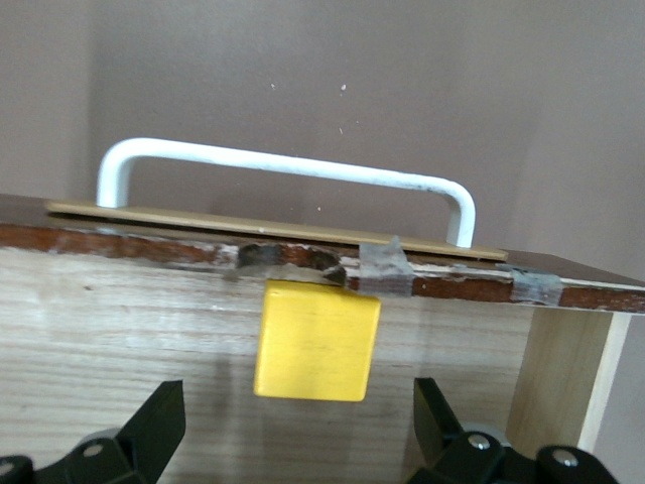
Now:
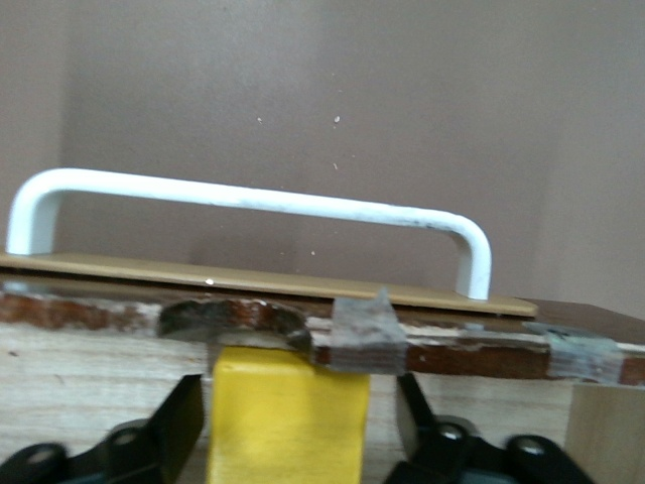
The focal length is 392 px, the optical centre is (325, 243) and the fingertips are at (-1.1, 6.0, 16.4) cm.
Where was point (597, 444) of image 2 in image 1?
[545, 358]
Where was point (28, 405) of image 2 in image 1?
[101, 329]
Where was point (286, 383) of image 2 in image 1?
[319, 306]
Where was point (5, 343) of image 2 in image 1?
[80, 279]
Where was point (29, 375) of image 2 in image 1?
[101, 305]
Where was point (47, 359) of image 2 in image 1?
[115, 293]
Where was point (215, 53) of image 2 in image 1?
[232, 21]
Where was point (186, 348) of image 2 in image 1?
[229, 285]
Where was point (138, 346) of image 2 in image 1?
[189, 283]
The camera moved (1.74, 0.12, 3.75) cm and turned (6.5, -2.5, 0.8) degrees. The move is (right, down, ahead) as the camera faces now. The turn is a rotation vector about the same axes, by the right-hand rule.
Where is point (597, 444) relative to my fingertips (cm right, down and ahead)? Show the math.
Same point in image 1: (545, 358)
Lens distortion: small
Without the rotation = (545, 358) rotated by (-6.5, 2.5, -0.8) degrees = (580, 409)
Shift in y = 409 − 444 = -35 px
Pixels from centre = 409 − 243 = 166 px
Depth = (focal length × move down − pixels from centre × move ahead) ÷ shift = (392 × 0.12 − 166 × 3.75) ÷ (-35) = (47.04 − 622.5) ÷ (-35) = -575.46 ÷ (-35) = 16.4 cm
Right of the camera ≈ 11.5 cm
Down from the camera ≈ 8.5 cm
Offset = (right, down, depth) − fingertips = (11.5, 8.5, 16.4) − (-1.1, 6.0, 16.4) = (12.6, 2.5, 0.0) cm
Would the fingertips close on that exact spot? no
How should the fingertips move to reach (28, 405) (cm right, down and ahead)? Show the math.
Same point in image 1: (101, 329)
Lens distortion: small
Without the rotation = (101, 329) rotated by (-6.5, 2.5, -0.8) degrees = (118, 377)
Shift in x = 118 − 28 = 90 px
Pixels from centre = 118 − 325 = -207 px
Depth = (focal length × move right − pixels from centre × move ahead) ÷ shift = (392 × 1.74 − (-207) × 3.75) ÷ 90 = (682.08 − (-776.25)) ÷ 90 = 1458.33 ÷ 90 = 16.2 cm
Right of the camera ≈ -12.4 cm
Down from the camera ≈ 6.8 cm
Offset = (right, down, depth) − fingertips = (-12.4, 6.8, 16.2) − (-1.1, 6.0, 16.4) = (-11.3, 0.8, -0.2) cm
Would the fingertips close on that exact spot? no
